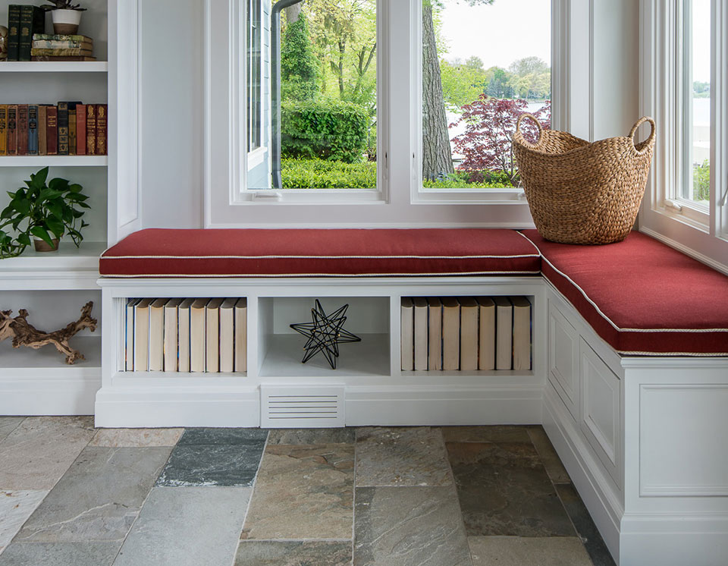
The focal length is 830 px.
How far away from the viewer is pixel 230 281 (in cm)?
301

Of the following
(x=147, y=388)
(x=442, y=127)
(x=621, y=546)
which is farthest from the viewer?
(x=442, y=127)

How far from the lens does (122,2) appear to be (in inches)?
126

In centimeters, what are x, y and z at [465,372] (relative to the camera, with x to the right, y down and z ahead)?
(38, 34, 312)

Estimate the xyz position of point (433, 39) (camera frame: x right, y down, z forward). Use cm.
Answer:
(30, -106, 359)

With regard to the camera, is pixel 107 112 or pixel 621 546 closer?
pixel 621 546

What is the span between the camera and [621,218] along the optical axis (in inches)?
119

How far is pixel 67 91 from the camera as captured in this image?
3.51 meters

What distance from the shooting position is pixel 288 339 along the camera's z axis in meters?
3.58

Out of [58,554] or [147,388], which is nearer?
[58,554]

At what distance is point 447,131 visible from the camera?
3.65 m

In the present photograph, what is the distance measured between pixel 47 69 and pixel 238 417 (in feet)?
4.98

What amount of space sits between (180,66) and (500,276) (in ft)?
5.41

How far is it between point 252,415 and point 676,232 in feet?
5.62

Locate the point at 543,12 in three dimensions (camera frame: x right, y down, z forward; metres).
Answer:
(0.78, -1.17, 3.57)

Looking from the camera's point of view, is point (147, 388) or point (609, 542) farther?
point (147, 388)

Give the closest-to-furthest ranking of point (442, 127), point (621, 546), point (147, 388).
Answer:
1. point (621, 546)
2. point (147, 388)
3. point (442, 127)

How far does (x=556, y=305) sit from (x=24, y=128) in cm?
216

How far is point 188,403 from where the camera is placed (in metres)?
3.05

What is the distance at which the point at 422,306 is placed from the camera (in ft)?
10.2

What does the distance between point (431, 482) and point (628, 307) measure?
2.75 feet

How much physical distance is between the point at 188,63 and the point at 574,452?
7.38 feet

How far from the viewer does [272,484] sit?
2.55 metres
